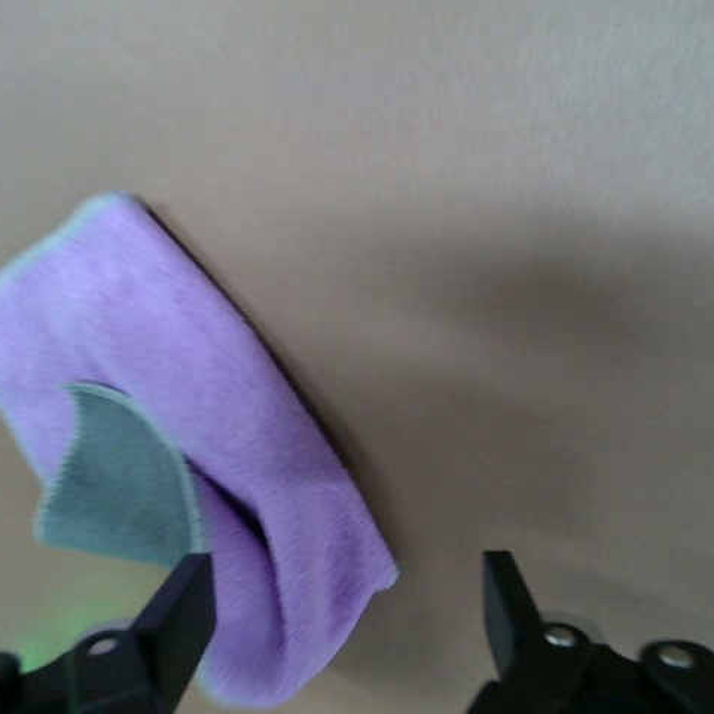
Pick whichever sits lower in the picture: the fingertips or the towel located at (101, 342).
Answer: The fingertips
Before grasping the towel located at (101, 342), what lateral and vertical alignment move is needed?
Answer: 11.4cm left, then 5.6cm up
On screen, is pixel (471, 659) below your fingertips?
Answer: Yes
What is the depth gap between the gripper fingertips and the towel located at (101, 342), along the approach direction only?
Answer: Approximately 9.6cm
